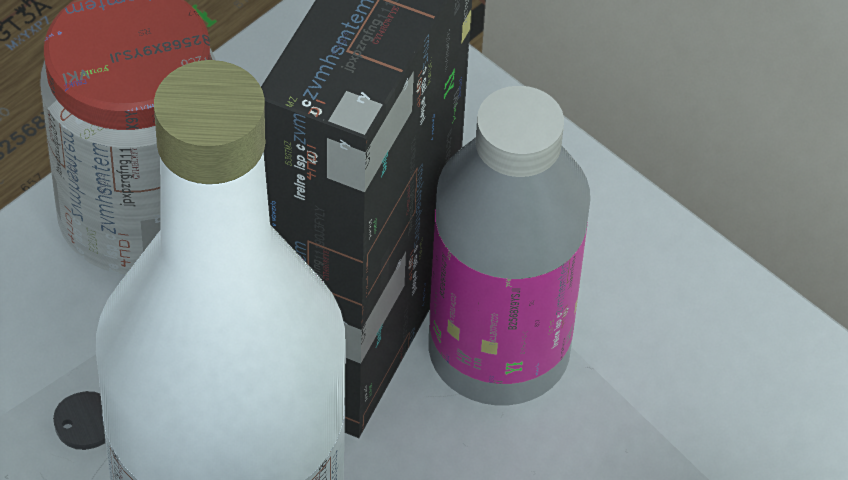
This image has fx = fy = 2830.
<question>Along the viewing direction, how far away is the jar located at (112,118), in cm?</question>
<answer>The camera is 102.1 cm from the jar located at (112,118).</answer>
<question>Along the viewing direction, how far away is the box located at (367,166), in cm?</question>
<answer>Estimated at 92.8 cm.</answer>
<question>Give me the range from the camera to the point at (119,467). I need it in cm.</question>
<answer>88.3 cm.</answer>
